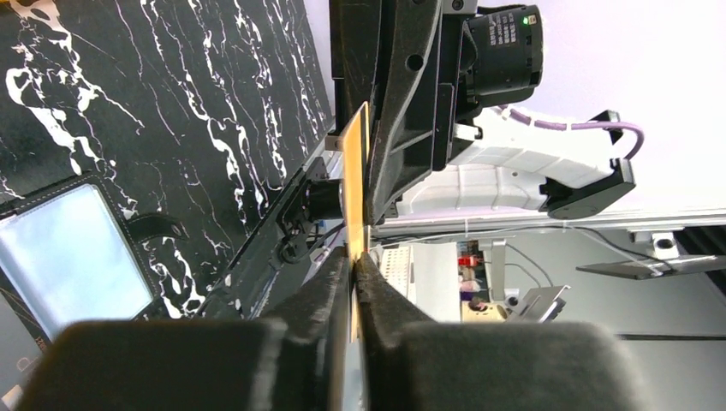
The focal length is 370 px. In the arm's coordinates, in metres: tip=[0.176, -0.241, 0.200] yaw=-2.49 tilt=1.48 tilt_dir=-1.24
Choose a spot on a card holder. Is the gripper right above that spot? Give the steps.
Card holder: at (76, 276)
Going straight down, the gripper lands at: (28, 273)
Offset right in the picture ≈ 0.026 m
Offset up in the picture ≈ 0.003 m
Picture right, in the arm's axes = (cos(yaw), sin(yaw)) = (cos(-2.49), sin(-2.49)) = (-0.795, -0.606)
Picture up, in the arm's axes = (-sin(yaw), cos(yaw)) = (0.606, -0.795)
Move = offset right × picture right + offset up × picture up = 0.026 × (-0.795, -0.606) + 0.003 × (0.606, -0.795) = (-0.019, -0.018) m
Goal = tip + move = (0.176, -0.241) + (-0.019, -0.018) = (0.157, -0.259) m
Distance to move = √((-0.019)² + (-0.018)²) = 0.026 m
Lined up (within 0.02 m)? 0.026 ≥ 0.02, so no
